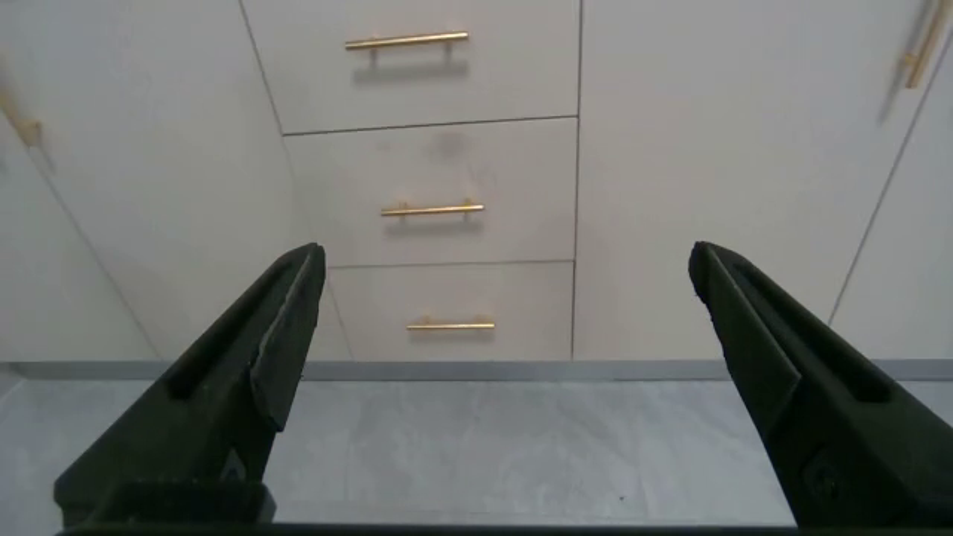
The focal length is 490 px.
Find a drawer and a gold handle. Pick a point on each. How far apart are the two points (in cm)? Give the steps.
Drawer: pixel (501, 75), depth ~ 65.9 cm
Gold handle: pixel (454, 36), depth ~ 62.1 cm
Difference across the image ~ 7.0 cm
Depth difference = 65.9 - 62.1 = 3.8 cm
Distance = sqrt(difference across the image**2 + depth difference**2) = sqrt(7.0**2 + 3.8**2) = 8.0 cm
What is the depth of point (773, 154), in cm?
70.7
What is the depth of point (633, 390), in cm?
94.0
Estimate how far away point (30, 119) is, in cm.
73.4
